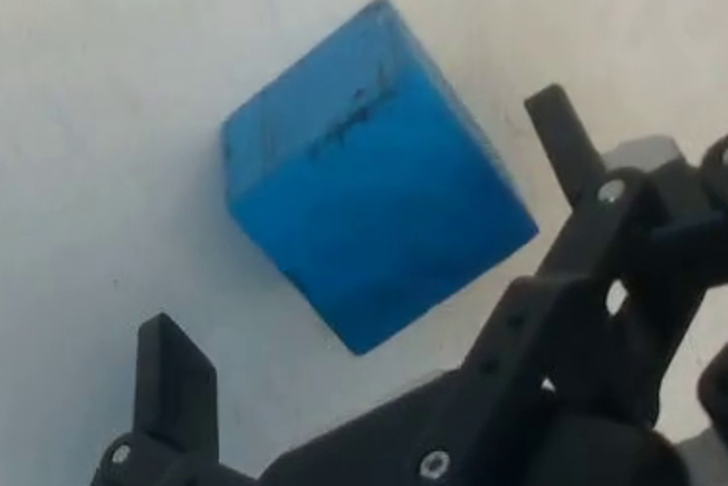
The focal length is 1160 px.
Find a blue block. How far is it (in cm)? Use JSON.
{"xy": [365, 179], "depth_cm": 24.0}
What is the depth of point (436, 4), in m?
0.272
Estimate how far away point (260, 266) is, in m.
0.310
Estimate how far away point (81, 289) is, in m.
0.315
